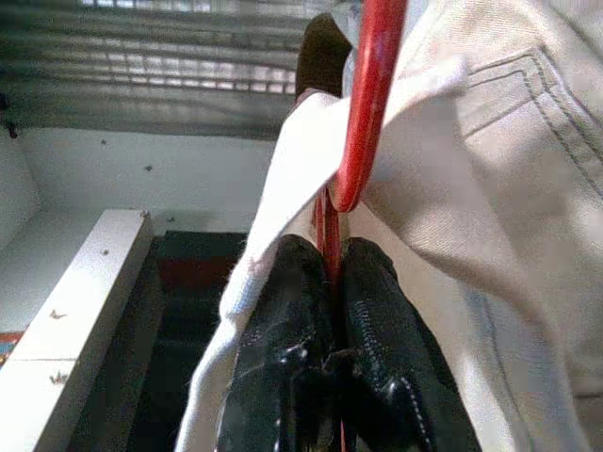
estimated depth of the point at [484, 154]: 0.147 metres
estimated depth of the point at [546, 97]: 0.140 metres
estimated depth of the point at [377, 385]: 0.058 metres
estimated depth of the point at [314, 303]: 0.068 metres
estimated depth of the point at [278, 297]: 0.070 metres
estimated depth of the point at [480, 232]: 0.092 metres
